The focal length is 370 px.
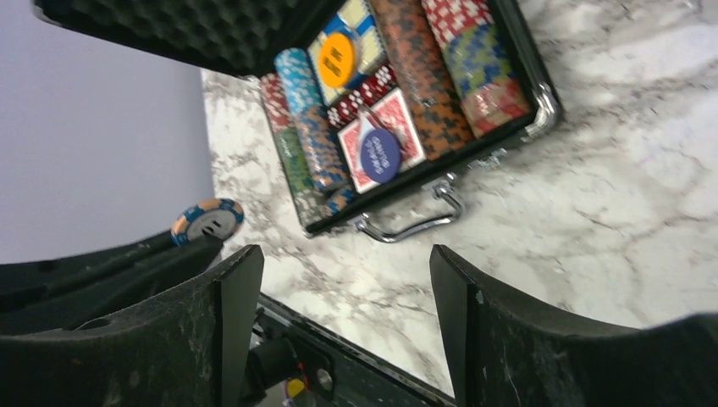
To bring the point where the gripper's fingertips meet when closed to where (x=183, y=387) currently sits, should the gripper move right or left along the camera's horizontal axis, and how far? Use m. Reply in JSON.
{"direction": "left", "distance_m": 0.034}

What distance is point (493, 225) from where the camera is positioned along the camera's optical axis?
294mm

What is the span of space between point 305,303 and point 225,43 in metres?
0.348

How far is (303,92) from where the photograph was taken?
0.381 m

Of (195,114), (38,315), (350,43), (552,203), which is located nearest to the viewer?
(38,315)

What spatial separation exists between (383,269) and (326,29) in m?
0.250

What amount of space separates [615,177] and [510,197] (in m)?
0.070

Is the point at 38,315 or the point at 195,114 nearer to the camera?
the point at 38,315

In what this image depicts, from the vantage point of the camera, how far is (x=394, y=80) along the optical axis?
0.313 meters

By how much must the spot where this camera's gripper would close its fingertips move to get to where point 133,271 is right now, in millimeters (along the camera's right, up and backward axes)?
(-117, -17, -46)

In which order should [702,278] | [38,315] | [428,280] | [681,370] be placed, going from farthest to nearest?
[428,280]
[702,278]
[38,315]
[681,370]

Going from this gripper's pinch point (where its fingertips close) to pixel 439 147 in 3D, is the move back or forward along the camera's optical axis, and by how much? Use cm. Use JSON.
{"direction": "forward", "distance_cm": 11.5}

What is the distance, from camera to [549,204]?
10.27 inches

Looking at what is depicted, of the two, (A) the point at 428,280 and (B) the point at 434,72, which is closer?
(B) the point at 434,72

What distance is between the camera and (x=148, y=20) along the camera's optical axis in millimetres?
358

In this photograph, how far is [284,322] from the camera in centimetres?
56.4

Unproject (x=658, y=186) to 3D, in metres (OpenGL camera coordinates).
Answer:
(0.175, 0.012, -0.214)

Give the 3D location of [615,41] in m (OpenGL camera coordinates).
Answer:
(0.152, 0.098, -0.218)

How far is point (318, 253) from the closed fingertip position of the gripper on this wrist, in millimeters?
337

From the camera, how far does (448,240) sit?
1.078 ft

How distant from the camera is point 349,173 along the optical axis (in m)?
0.374

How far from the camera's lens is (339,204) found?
0.367 m

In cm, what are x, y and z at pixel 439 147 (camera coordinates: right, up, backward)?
(5.7, 4.1, -26.4)

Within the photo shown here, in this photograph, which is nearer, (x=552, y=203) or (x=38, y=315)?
(x=38, y=315)

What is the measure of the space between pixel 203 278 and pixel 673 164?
0.250 m

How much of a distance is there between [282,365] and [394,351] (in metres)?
0.212

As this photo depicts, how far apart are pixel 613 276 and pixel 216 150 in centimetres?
62.2
